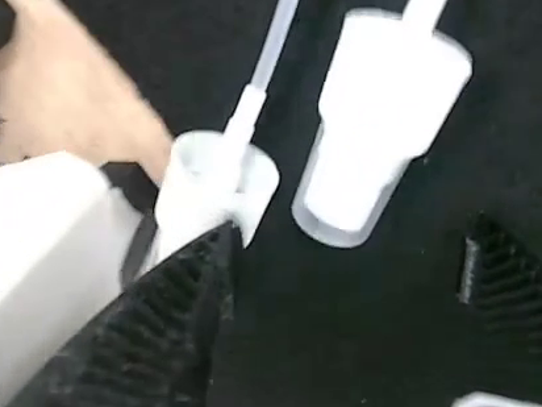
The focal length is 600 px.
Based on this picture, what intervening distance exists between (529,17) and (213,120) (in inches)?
2.58

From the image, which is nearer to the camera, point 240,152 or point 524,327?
point 524,327

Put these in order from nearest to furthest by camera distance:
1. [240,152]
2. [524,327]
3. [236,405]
[524,327]
[240,152]
[236,405]

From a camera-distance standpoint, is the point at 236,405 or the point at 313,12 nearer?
the point at 313,12

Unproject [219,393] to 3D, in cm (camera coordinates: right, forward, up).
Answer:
(-1.4, 17.1, -5.2)

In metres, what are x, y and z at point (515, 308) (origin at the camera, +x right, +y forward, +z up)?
(0.041, 0.101, -0.018)

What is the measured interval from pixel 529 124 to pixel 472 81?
0.046 ft

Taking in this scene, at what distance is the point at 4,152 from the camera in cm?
14.5

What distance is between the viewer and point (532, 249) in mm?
128

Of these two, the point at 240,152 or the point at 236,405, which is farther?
the point at 236,405

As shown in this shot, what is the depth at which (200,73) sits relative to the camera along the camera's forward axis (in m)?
0.12

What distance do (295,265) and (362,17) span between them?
6.1cm

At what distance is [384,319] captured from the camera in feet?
0.48

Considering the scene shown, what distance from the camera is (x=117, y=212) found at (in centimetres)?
13.7

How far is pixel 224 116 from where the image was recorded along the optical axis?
12.8cm

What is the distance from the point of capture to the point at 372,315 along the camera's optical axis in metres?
0.14

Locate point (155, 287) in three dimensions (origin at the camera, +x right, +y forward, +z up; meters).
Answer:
(-0.021, 0.109, -0.015)

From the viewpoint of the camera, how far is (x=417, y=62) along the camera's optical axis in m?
0.10

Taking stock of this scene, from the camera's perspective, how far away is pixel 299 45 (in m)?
0.12

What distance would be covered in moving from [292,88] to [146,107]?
3.3 cm

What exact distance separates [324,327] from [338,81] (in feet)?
0.22

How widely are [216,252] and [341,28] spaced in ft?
0.17

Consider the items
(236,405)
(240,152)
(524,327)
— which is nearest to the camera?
(524,327)
